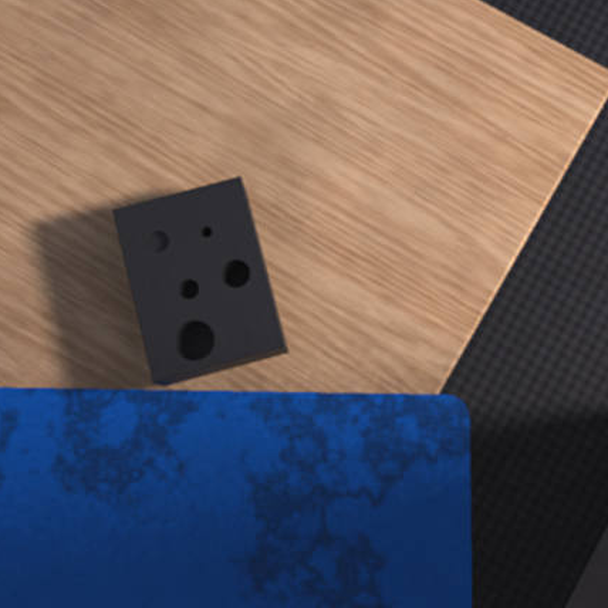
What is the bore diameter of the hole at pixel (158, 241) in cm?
1.2 cm
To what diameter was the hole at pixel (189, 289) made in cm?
1.1 cm
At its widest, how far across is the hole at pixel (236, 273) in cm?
1.6 cm
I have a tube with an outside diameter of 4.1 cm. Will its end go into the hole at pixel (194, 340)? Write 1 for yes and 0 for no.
0
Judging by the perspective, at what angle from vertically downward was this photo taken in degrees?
9 degrees
